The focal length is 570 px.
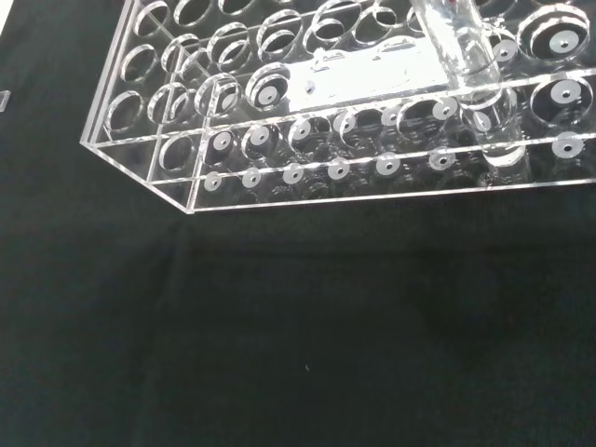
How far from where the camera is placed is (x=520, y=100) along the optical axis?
0.673 ft

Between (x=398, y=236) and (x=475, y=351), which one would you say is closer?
(x=475, y=351)

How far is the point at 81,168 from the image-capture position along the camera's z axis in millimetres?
354

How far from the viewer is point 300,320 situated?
24.5cm

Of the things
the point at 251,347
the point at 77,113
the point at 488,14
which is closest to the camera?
the point at 488,14

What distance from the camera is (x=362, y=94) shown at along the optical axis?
0.692ft

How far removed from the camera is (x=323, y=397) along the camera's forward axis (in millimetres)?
228

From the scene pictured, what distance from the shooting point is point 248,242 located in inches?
10.80

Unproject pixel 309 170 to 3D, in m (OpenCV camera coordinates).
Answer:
(0.004, -0.026, 0.272)

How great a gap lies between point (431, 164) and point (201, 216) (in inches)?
4.74

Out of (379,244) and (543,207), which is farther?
(379,244)

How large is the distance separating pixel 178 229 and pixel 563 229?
183mm

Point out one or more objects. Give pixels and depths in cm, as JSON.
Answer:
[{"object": "test tube", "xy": [471, 79], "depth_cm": 17.8}]

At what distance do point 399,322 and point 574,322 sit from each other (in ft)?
0.20

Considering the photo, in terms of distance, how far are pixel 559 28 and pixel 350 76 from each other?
0.07 m

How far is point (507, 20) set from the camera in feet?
0.64

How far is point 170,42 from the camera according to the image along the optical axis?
0.820ft

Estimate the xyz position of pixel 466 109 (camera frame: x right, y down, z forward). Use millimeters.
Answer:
(57, -40, 197)
